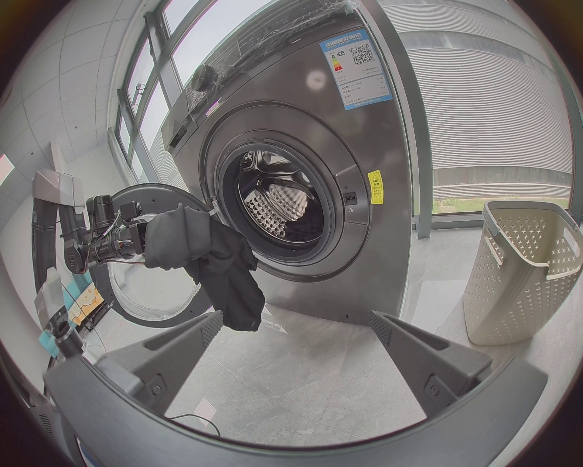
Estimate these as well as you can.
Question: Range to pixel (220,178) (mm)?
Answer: around 365 millimeters

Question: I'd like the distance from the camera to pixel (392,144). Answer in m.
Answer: around 0.176 meters

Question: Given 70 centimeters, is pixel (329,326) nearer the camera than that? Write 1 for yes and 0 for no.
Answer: 1

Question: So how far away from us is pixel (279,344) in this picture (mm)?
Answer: around 522 millimeters

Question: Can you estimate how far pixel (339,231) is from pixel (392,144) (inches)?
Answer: around 7.1 inches

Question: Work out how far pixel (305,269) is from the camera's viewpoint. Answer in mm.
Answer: around 427 millimeters

